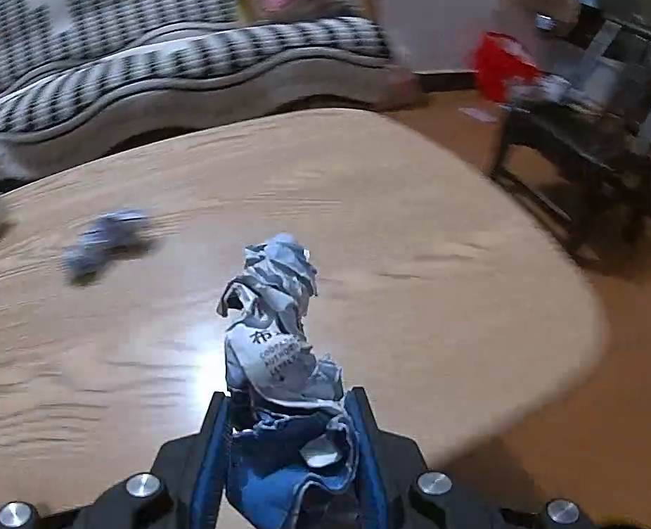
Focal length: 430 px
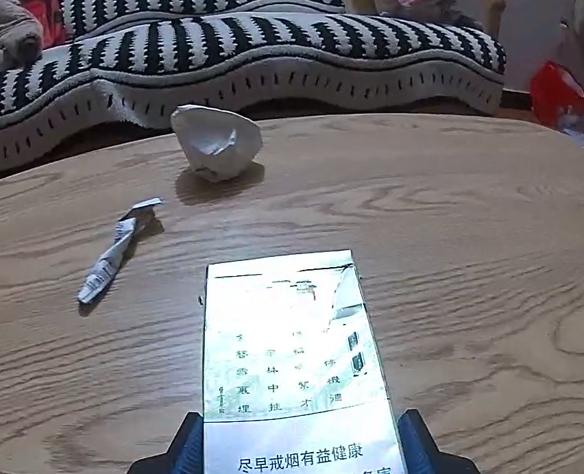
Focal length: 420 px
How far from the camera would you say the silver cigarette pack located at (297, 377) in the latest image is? 11.9 centimeters.
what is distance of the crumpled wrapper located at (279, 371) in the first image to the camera 10.6 centimeters.
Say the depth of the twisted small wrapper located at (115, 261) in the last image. 29.0 centimeters.
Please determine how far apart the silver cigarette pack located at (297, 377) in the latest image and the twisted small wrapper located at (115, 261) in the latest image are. 21.7 centimeters.
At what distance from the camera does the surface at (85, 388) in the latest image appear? 21.3 centimeters.
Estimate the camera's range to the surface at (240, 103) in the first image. 97.9 centimeters.
